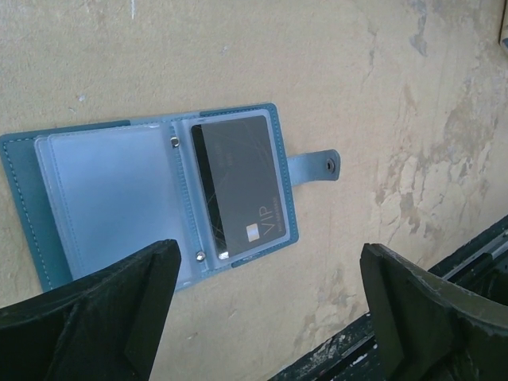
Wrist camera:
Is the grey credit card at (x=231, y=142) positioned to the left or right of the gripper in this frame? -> Left
